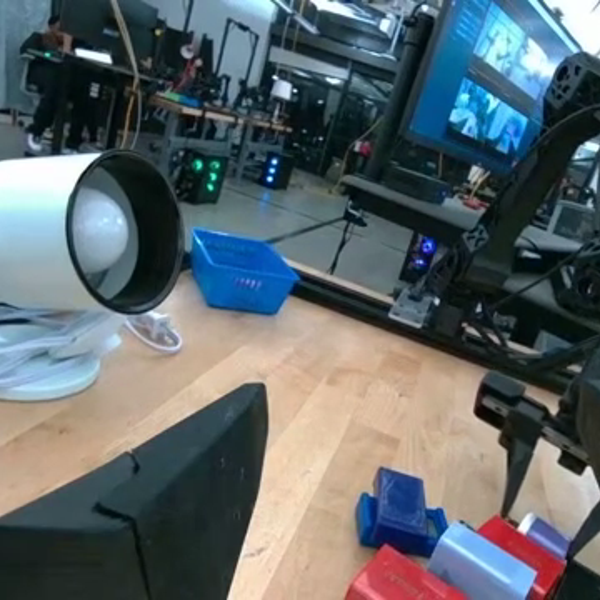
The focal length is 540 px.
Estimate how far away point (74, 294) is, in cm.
33.1
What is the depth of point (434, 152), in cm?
125.9
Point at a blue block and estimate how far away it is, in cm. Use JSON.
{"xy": [397, 524], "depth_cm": 33.5}
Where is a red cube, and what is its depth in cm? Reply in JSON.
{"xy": [387, 572], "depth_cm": 29.6}
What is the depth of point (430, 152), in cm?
126.1
